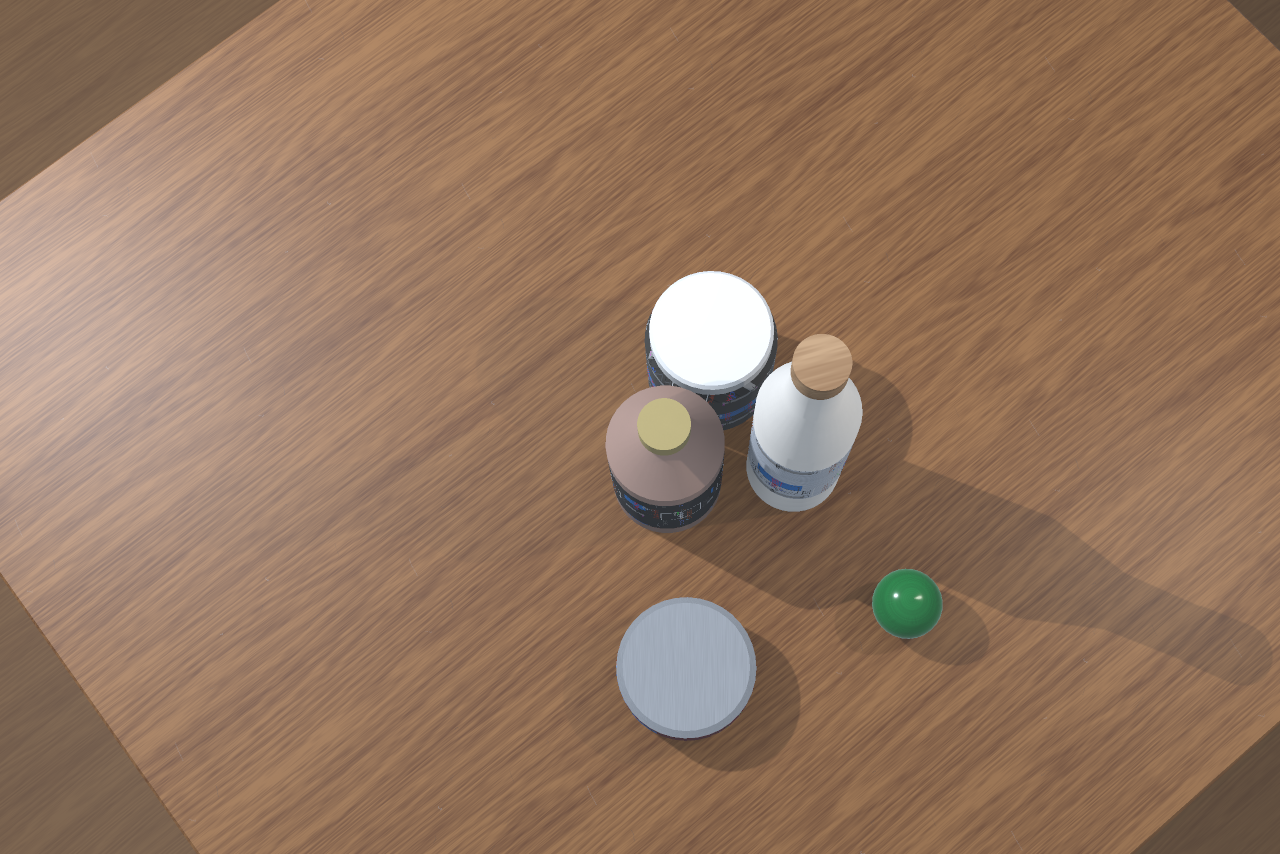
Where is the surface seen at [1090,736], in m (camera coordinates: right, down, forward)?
(0.277, 0.190, 0.961)

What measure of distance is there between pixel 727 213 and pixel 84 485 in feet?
1.510

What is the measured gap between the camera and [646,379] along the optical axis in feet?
3.368

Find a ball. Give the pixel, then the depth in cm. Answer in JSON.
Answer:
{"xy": [907, 603], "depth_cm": 94.2}

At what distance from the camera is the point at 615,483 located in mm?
941

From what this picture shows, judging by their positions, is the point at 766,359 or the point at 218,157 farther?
the point at 218,157

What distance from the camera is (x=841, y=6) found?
1090 mm

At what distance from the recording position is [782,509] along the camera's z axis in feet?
3.278

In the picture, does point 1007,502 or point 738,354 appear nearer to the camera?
point 738,354

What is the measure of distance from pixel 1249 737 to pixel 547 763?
0.431 metres

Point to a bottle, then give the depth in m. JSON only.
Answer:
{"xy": [804, 426], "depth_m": 0.840}

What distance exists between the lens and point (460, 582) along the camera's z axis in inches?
39.23

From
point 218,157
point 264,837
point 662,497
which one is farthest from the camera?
point 218,157

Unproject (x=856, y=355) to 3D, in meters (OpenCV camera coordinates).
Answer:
(0.142, -0.047, 1.026)

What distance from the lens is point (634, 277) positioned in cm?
104.5

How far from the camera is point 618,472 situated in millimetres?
906

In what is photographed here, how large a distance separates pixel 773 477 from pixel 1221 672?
0.309 m

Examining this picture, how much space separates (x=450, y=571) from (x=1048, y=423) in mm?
397

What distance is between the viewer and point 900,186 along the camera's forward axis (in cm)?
105.5
